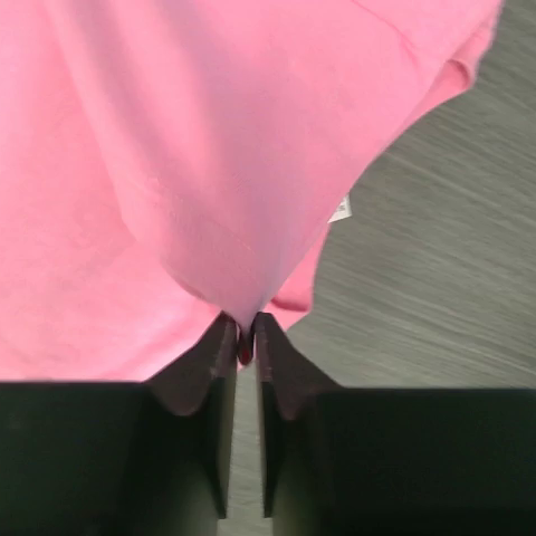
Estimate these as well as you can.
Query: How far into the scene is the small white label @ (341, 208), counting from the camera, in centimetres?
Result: Approx. 25.4 cm.
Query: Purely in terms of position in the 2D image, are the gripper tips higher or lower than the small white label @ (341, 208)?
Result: Lower.
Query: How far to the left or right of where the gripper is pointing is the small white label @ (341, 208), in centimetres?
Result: Right 5.3 cm.
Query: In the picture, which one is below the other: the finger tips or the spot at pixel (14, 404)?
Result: The spot at pixel (14, 404).
